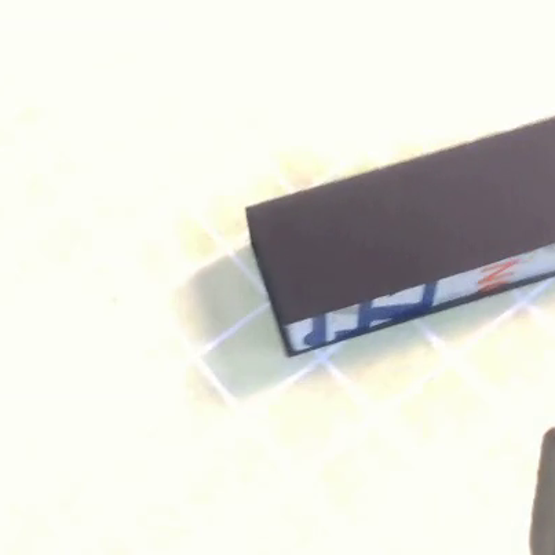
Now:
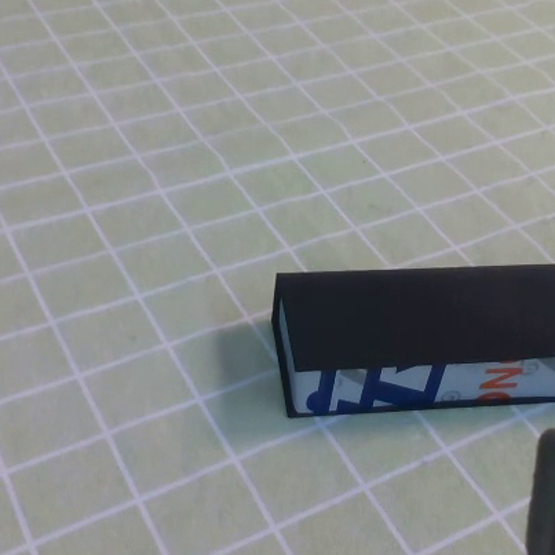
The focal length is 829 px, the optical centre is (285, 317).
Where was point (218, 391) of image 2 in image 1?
[212, 343]
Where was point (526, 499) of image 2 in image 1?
[538, 394]
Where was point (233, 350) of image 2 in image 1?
[218, 292]
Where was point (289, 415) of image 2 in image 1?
[288, 354]
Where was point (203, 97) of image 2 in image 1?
out of view
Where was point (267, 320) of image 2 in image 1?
[248, 246]
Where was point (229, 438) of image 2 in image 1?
[233, 393]
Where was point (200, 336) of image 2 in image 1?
[181, 282]
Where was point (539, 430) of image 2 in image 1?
[543, 313]
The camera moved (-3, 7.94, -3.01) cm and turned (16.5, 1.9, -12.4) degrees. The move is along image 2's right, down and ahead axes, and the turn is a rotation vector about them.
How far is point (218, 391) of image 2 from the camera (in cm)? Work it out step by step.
Match in image 1: (212, 343)
Lens distortion: small
Corrected for the turn = (212, 343) rotated by (-16.5, -1.9, 12.4) degrees = (149, 569)
Disparity in y = 569 - 391 = 178 px
Pixels from centre = 569 - 317 = 252 px
Depth = (focal length · move down - pixels from centre · move ahead) / disparity = (829 · 7.94 - 252 · (-3.01)) / 178 = (6582.26 - (-758.52)) / 178 = 7340.78 / 178 = 41.2 cm
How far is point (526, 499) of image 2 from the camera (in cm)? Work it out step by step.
Match in image 1: (538, 394)
Lens distortion: small
Corrected for the turn = (538, 394) rotated by (-16.5, -1.9, 12.4) degrees = (477, 700)
Disparity in y = 700 - 499 = 201 px
Pixels from centre = 700 - 317 = 383 px
Depth = (focal length · move down - pixels from centre · move ahead) / disparity = (829 · 7.94 - 383 · (-3.01)) / 201 = (6582.26 - (-1152.83)) / 201 = 7735.09 / 201 = 38.5 cm
